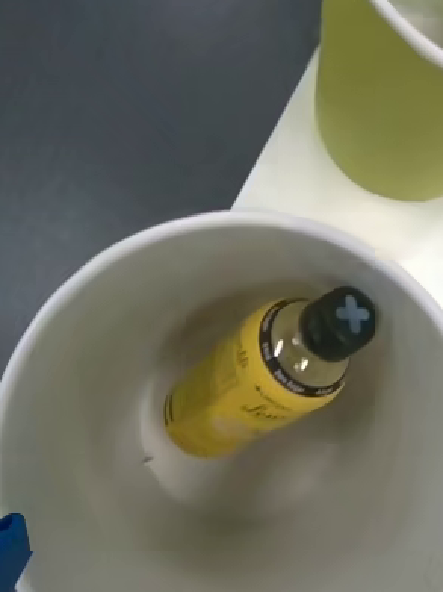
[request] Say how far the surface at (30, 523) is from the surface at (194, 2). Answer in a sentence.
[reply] The surface at (30, 523) and the surface at (194, 2) sit about 1.3 metres from each other.
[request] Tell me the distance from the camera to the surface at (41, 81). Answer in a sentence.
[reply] From the lens, the surface at (41, 81) is about 1.3 metres away.
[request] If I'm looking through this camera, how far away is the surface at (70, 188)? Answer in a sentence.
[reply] The depth of the surface at (70, 188) is 1.3 metres.
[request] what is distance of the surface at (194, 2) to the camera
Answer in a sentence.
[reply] The z-distance from the camera to the surface at (194, 2) is 1.4 metres.
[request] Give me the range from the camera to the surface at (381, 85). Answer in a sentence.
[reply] Along the camera's viewing axis, the surface at (381, 85) is 0.3 metres out.
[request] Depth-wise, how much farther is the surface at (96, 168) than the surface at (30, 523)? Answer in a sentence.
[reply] The range offset of the surface at (96, 168) beyond the surface at (30, 523) is 1.1 metres.
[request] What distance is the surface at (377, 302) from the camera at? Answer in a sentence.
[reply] The distance between the lens and the surface at (377, 302) is 0.3 metres.
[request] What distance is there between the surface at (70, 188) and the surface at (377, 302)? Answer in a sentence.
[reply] The distance of the surface at (70, 188) from the surface at (377, 302) is about 1.1 metres.
